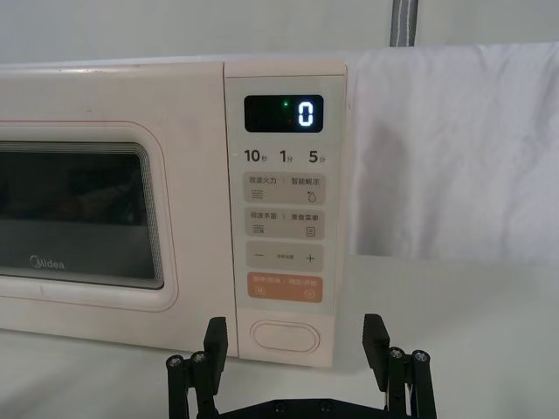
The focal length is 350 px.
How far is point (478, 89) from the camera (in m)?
0.492
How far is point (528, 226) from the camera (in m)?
0.533
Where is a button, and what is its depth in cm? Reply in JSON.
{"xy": [272, 335], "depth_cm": 28.4}
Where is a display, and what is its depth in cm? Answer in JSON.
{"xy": [295, 113], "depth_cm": 22.5}
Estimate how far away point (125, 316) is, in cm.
30.7
